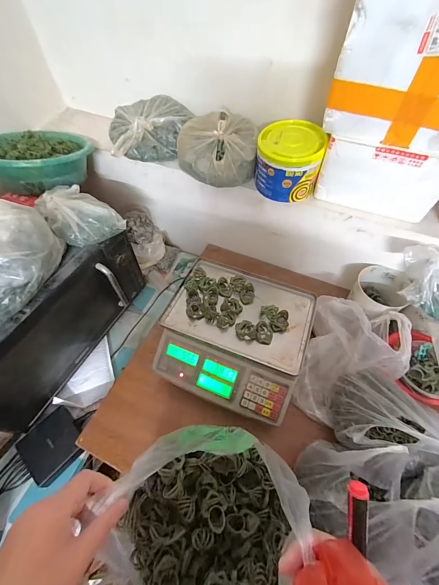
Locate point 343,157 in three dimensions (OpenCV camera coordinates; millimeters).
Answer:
(232, -252, 501)

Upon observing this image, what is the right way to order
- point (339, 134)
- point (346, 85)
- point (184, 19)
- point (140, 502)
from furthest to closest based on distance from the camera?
point (184, 19), point (339, 134), point (346, 85), point (140, 502)

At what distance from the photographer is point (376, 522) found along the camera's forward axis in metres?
0.349

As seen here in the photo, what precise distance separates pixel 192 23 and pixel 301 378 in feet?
2.708

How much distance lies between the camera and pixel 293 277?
0.728 metres

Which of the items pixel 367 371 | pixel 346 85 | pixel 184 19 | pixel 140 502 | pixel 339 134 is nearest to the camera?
pixel 140 502

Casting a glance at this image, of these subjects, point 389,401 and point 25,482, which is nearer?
point 389,401

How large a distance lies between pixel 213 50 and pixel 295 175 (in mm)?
382

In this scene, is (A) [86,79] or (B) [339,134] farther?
(A) [86,79]

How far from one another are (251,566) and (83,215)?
0.628 m

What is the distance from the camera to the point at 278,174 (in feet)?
1.785

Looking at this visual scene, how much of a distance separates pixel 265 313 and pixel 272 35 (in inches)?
25.10

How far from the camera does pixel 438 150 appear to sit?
17.17 inches

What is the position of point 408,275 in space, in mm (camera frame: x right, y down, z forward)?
(423, -37, 600)

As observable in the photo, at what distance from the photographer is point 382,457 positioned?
387 mm

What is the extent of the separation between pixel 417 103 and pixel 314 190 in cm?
21.7

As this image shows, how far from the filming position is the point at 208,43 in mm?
625

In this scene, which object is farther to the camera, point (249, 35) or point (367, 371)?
point (249, 35)

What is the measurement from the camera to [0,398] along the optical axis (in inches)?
20.78

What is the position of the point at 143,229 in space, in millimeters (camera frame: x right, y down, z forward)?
(-238, -197, 838)

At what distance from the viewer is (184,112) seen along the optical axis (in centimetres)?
65.9

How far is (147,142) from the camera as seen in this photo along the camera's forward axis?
2.118 ft

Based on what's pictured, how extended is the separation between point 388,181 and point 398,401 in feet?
1.297
